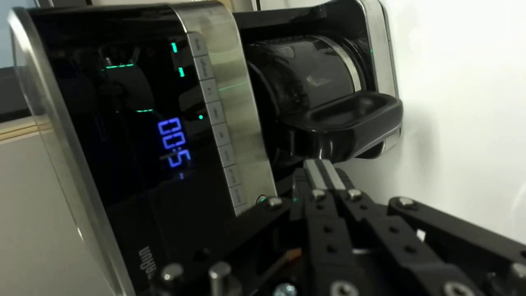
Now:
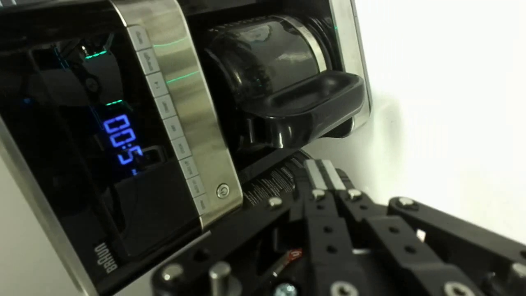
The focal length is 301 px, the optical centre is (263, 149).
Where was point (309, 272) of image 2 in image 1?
on the gripper
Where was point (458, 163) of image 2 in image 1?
[492, 189]
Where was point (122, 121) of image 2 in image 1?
[175, 124]
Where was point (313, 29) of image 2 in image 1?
[349, 50]
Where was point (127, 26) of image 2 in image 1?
[187, 32]
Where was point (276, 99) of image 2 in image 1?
[315, 114]
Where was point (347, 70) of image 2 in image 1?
[381, 91]
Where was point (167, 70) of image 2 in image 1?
[220, 78]
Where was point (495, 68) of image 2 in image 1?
out of view
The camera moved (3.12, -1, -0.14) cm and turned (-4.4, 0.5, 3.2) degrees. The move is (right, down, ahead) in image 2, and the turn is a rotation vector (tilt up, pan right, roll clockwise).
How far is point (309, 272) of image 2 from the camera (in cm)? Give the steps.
In image 1: it moves with the camera, so can't triangulate
Depth by eye ≈ 8.5 cm
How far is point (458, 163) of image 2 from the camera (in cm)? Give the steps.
In image 1: (492, 189)
Lens distortion: small
Corrected for the turn = (492, 189) rotated by (4.4, -0.5, -3.2) degrees = (488, 153)
Shift in x = 488 − 458 = 30 px
Pixels from centre = 488 − 263 = 225 px
Depth = (focal length × move right − pixels from centre × move ahead) ÷ shift = (301 × 3.12 − 225 × (-0.14)) ÷ 30 = (939.12 − (-31.5)) ÷ 30 = 970.62 ÷ 30 = 32.4 cm
